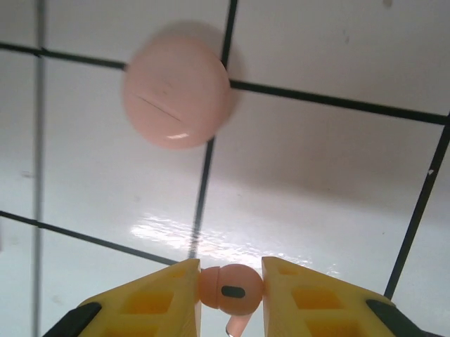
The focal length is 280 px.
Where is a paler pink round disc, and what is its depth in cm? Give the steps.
Pixel: (177, 83)
Edge pixels: (176, 36), (176, 148)
Apparent size = 148 - 36 = 112 px
Physical size: about 4.7 cm
Distance = focal length * physical size / apparent size = 280 * 4.7 / 112 = 11.8 cm
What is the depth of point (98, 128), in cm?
14.8
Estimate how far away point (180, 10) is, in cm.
12.7
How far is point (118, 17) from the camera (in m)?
0.134
